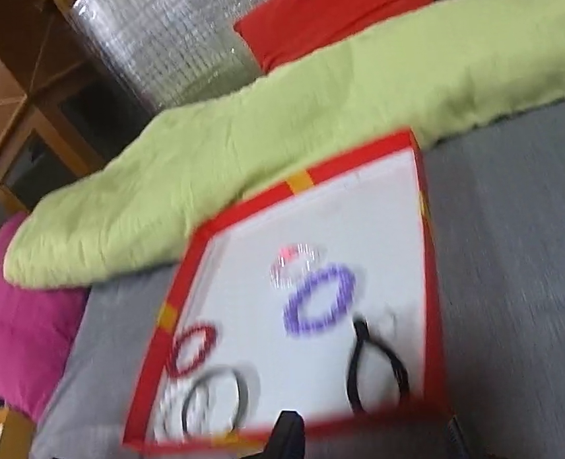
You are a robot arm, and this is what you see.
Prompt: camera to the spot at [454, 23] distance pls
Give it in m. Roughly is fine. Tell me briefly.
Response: The spot at [454, 23] is at a depth of 0.34m.

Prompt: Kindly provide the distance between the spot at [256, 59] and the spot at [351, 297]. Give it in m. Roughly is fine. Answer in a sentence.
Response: The direct distance between the spot at [256, 59] and the spot at [351, 297] works out to 0.83m.

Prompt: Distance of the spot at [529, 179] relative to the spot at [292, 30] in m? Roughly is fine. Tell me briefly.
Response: The spot at [292, 30] and the spot at [529, 179] are 0.70m apart.

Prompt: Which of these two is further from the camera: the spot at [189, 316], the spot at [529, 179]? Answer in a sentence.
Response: Between the spot at [189, 316] and the spot at [529, 179], the object deeper in the scene is the spot at [189, 316].

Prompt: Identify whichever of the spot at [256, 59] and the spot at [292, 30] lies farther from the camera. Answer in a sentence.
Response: Between the spot at [256, 59] and the spot at [292, 30], the object deeper in the scene is the spot at [256, 59].

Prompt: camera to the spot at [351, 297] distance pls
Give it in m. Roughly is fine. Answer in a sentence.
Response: In this image, the depth of the spot at [351, 297] is roughly 0.26m.

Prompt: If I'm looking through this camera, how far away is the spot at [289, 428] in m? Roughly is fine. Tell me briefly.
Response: The spot at [289, 428] is at a depth of 0.10m.

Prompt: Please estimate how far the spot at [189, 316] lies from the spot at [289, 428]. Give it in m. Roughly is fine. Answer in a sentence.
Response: Measured in 3D, the distance from the spot at [189, 316] to the spot at [289, 428] is 0.31m.

